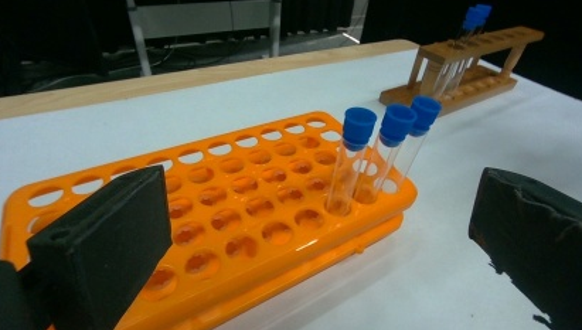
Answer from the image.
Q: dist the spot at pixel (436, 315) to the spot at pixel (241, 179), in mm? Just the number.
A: 158
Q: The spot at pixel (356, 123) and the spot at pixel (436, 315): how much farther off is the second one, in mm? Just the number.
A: 46
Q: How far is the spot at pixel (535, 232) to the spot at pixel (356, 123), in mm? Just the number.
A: 96
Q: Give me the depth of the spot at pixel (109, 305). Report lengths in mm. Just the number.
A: 63
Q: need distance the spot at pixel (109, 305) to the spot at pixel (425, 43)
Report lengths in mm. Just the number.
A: 1435
